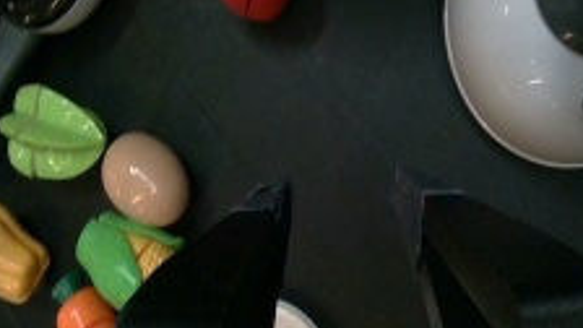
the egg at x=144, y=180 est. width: 5.2 centimeters
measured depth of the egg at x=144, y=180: 25.1 centimeters
